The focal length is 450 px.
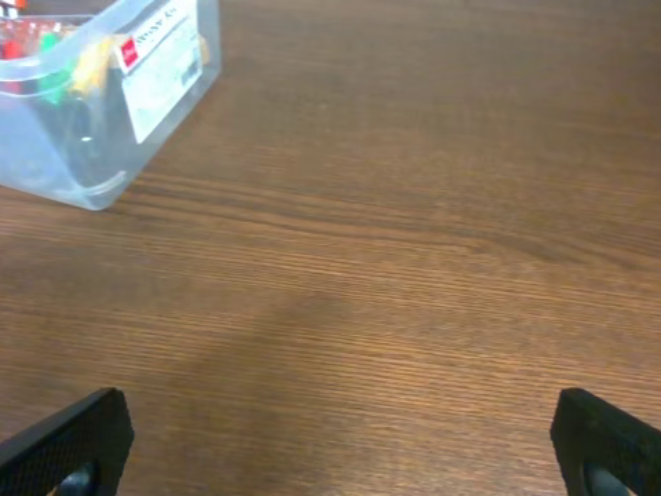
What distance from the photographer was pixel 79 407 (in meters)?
0.081

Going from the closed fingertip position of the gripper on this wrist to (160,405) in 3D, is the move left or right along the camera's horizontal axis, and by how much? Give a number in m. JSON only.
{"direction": "left", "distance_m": 0.077}

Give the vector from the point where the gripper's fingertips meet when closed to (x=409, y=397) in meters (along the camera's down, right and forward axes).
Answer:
(0.036, 0.036, 0.115)

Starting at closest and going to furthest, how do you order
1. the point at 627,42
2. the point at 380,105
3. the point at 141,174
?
the point at 141,174
the point at 380,105
the point at 627,42

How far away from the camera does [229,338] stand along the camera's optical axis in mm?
221

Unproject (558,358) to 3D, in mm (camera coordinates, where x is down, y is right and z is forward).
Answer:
(57, 117, 226)

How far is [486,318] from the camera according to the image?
23.8 cm

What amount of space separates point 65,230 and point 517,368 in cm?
25.5

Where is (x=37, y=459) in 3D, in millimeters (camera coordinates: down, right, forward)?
(32, -44, 68)

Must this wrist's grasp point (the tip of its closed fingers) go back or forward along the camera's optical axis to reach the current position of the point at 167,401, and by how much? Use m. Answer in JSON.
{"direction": "forward", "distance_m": 0.106}

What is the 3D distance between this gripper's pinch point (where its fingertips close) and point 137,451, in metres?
0.134

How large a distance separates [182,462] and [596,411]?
0.165 m

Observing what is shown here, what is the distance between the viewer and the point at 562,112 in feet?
1.171

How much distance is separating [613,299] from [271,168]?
22.0 centimetres

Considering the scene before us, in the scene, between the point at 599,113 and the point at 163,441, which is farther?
the point at 599,113

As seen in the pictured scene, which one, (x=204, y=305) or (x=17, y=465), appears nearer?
(x=17, y=465)

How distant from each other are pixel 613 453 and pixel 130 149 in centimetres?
26.5

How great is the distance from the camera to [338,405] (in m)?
0.205

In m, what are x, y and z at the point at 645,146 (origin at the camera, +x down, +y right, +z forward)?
(-0.078, 0.243, 0.337)

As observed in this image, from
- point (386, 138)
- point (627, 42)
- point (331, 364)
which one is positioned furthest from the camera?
point (627, 42)

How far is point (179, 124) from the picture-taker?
314 millimetres

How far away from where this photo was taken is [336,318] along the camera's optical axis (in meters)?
0.232

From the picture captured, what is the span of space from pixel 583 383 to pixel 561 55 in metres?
0.328

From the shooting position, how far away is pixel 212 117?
0.321 meters

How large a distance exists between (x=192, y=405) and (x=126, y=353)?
4.3cm

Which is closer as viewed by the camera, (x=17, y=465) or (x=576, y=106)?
(x=17, y=465)

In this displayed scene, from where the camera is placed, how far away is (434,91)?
36.0cm
